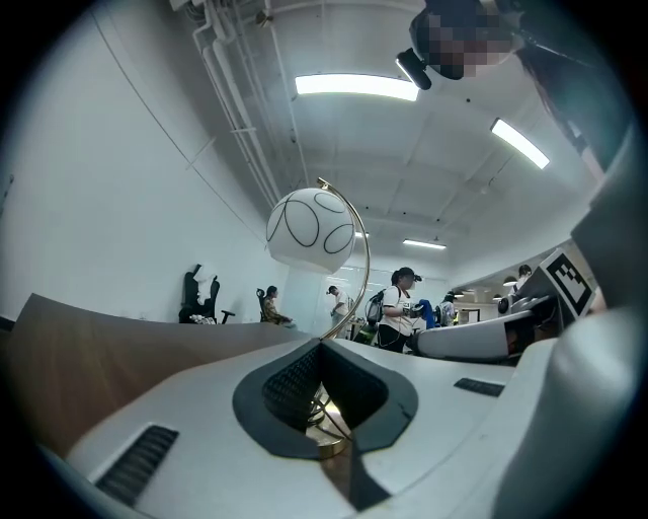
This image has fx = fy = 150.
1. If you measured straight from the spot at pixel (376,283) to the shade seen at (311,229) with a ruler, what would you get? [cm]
456.8cm
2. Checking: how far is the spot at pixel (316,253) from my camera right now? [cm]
17.1cm
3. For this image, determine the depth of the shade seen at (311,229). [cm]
16.5cm
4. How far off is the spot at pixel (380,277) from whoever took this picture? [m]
4.433m
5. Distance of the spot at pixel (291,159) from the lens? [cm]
286.8cm
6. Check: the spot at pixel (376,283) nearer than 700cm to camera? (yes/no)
Yes
